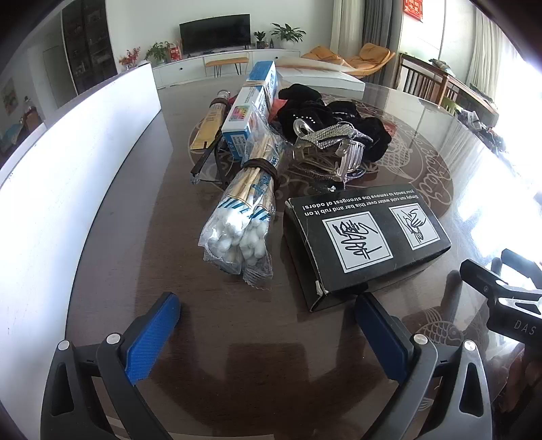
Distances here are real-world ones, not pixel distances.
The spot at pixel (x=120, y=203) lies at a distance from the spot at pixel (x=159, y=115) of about 9 inches.
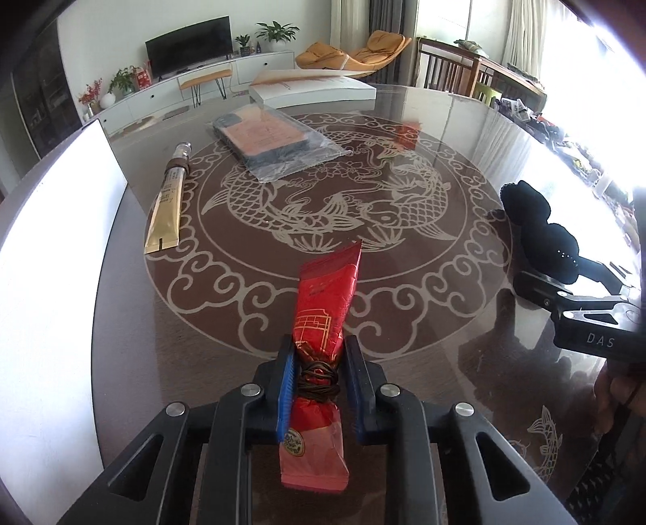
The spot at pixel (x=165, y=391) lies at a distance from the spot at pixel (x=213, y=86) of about 109 inches.
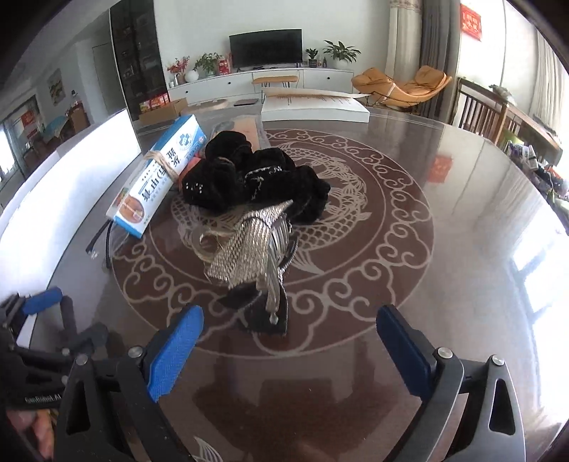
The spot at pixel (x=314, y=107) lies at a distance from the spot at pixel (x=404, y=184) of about 9 inches.
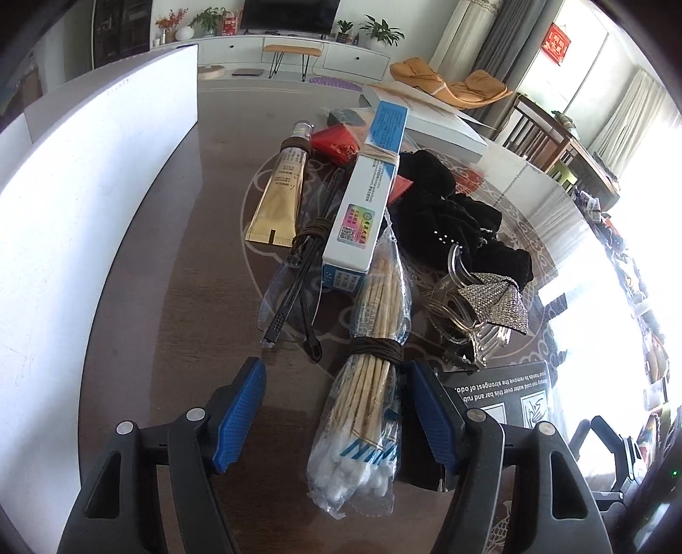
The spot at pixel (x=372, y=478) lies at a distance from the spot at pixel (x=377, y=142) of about 7 inches.
